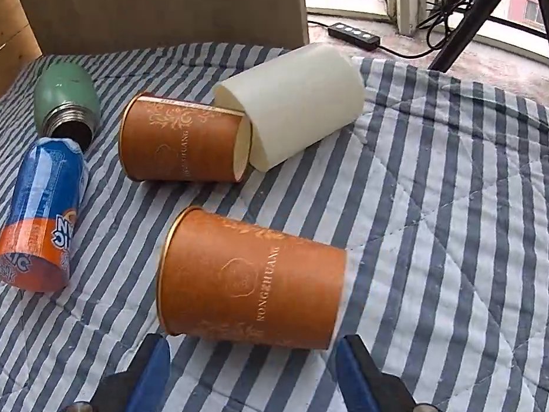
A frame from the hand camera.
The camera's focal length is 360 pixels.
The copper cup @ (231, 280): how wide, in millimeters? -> About 55 millimeters.
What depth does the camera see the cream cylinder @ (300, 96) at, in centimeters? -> About 22.8 centimeters.
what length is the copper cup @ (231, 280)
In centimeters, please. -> About 8.4 centimeters.
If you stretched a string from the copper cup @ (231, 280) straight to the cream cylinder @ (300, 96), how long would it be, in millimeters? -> About 140 millimeters.
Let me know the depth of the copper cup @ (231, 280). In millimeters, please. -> About 161 millimeters.
